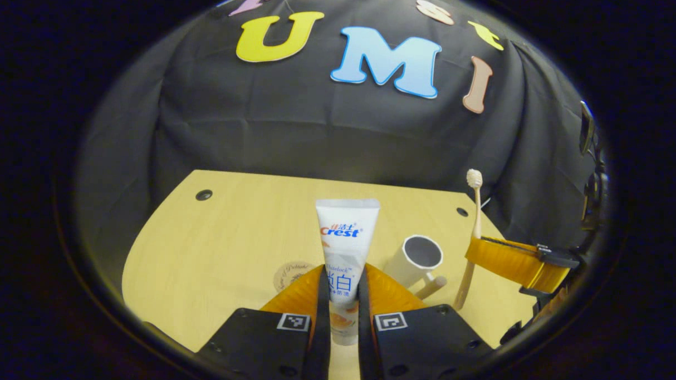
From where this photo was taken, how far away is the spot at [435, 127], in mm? 614 mm
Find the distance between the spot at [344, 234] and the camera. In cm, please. 9.4 cm
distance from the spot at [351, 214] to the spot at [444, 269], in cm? 42.9 cm
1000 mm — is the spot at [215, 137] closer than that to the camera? yes
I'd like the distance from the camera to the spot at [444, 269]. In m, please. 0.354 m
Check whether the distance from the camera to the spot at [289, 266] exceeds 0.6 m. no
